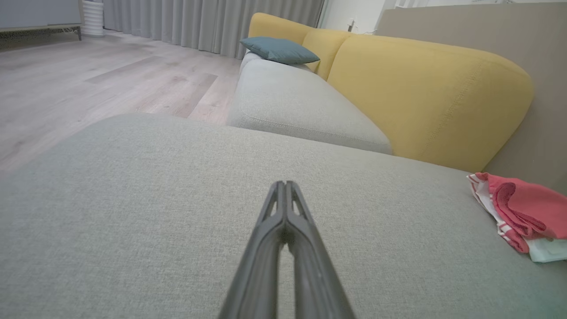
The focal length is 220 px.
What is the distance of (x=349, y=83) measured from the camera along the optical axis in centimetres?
123.8

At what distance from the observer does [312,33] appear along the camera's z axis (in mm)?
2238

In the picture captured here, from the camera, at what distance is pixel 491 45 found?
0.809 meters

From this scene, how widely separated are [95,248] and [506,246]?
0.526 m

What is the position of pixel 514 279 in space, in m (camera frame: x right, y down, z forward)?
(0.305, 0.146, 0.265)

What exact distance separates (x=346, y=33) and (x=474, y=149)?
1.291m

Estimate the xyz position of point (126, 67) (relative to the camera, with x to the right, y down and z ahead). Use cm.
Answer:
(-131.4, -85.5, 176.5)

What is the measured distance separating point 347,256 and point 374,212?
97mm

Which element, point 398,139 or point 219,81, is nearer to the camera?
point 398,139

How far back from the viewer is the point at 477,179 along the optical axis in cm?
40.8

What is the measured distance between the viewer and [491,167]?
0.739 m

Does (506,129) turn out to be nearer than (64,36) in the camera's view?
Yes

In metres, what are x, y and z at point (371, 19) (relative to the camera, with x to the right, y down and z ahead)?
(0.717, -1.213, 1.717)

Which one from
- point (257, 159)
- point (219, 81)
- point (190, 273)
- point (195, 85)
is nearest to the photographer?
point (190, 273)

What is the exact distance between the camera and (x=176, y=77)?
1.846 metres

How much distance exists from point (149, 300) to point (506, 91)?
0.911 meters

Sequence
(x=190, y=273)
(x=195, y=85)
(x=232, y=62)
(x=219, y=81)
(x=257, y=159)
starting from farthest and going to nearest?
(x=232, y=62)
(x=219, y=81)
(x=195, y=85)
(x=257, y=159)
(x=190, y=273)

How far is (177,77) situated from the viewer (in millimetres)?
1859

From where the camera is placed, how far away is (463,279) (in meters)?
0.246

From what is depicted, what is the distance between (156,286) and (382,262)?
8.78 inches

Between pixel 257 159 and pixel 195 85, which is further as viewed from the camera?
pixel 195 85

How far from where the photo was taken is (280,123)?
63.9cm

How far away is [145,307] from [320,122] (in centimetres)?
62.5
